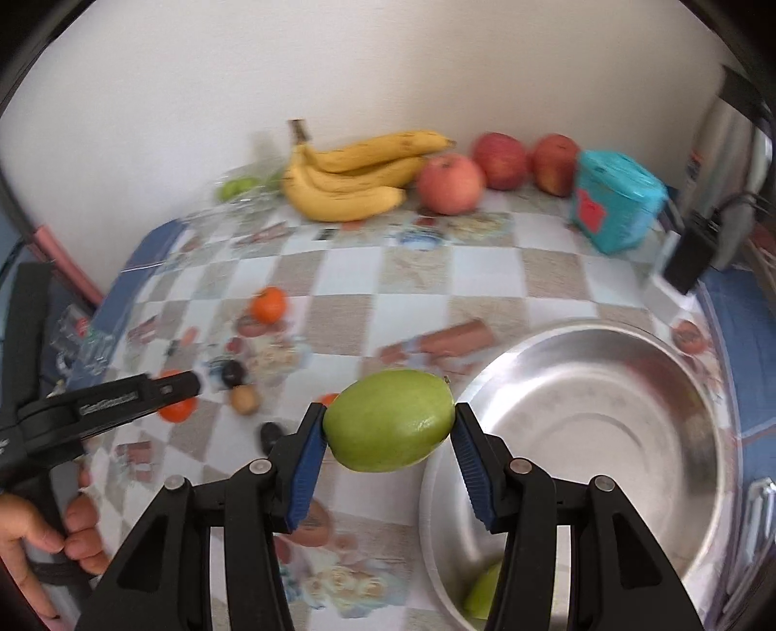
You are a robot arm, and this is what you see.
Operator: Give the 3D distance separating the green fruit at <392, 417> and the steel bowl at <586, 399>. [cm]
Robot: My estimate is 16.1 centimetres.
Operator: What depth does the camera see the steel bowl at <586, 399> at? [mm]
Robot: 175 millimetres, roughly.
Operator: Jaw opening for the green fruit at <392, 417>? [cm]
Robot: Best guess: 4.9 centimetres.
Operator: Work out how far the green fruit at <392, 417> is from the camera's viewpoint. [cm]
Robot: About 9.9 centimetres from the camera.
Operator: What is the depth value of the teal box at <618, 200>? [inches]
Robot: 7.1 inches from the camera.
